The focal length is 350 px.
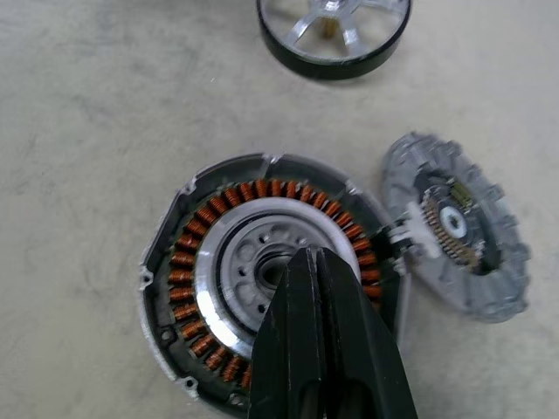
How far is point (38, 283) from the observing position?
0.113 metres

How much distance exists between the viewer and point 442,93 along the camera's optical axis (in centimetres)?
19.9

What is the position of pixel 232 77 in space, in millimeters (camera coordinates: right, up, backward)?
(-21, 65, -170)

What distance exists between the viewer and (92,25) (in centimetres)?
16.3

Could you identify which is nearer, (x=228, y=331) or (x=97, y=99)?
(x=228, y=331)

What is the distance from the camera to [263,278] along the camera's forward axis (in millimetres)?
102

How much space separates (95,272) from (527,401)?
0.552ft

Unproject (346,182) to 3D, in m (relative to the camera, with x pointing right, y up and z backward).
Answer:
(0.025, 0.009, -0.119)

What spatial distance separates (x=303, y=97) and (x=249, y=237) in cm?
9.7

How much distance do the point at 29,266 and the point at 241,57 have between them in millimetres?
133

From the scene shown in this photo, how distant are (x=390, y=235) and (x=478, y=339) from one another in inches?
2.39

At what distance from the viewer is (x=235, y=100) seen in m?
0.164

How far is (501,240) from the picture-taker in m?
0.150

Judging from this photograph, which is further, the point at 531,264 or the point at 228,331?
the point at 531,264

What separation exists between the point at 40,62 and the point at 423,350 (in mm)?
200

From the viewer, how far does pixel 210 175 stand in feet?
0.397

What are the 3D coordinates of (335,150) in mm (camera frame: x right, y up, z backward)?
(29, 28, -165)

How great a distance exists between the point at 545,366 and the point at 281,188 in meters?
0.131

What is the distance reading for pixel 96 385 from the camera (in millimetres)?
104

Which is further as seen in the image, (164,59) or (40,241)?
(164,59)

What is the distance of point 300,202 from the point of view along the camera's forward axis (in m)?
0.114
